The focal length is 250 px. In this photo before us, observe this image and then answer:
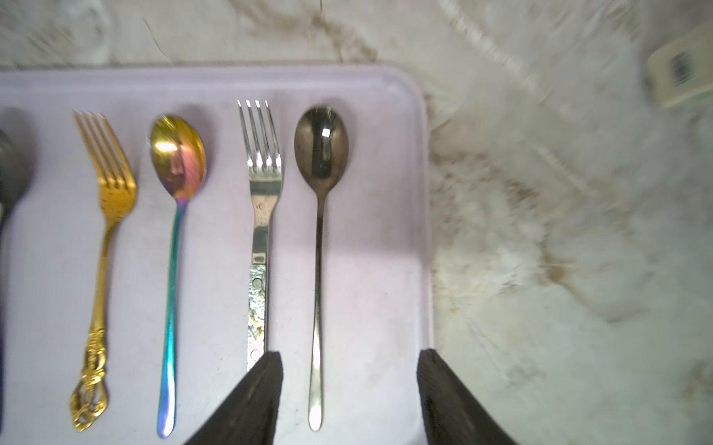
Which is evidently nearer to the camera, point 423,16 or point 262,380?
point 262,380

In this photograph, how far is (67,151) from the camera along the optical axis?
187mm

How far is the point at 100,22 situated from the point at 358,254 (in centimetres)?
26.1

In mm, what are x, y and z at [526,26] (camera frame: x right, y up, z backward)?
(138, 142, -196)

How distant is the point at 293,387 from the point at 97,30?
29.4cm

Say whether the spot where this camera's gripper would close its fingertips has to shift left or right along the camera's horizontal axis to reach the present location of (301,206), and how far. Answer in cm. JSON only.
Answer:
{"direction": "left", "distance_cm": 3.7}

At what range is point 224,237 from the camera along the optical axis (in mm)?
184

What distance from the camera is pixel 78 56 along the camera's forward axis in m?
0.192

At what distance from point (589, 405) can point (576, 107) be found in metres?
0.209

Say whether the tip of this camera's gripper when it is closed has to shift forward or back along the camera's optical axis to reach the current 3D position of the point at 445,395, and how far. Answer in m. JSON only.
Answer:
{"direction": "back", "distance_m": 0.025}

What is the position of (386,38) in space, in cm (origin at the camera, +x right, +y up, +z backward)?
(2.7, 13.3, -19.4)

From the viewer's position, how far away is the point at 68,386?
0.588 feet

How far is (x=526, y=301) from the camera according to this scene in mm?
186

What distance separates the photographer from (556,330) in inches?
7.29

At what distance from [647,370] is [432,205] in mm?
194

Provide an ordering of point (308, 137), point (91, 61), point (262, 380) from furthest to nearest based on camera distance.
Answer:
point (91, 61) > point (308, 137) > point (262, 380)

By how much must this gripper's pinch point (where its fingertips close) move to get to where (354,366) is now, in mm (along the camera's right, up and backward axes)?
(2, -47, -86)

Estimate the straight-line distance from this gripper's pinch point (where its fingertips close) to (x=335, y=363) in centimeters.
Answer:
9.8

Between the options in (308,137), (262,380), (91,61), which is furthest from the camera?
(91,61)

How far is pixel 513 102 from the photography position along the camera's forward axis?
0.193 m

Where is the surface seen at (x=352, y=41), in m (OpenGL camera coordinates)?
(0.001, 0.130, -0.194)

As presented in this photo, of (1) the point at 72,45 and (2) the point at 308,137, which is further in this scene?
(1) the point at 72,45

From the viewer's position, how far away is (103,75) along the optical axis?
7.27 inches

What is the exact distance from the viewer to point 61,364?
18.0cm

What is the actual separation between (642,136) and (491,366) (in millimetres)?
202

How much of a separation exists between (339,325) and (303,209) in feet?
0.273
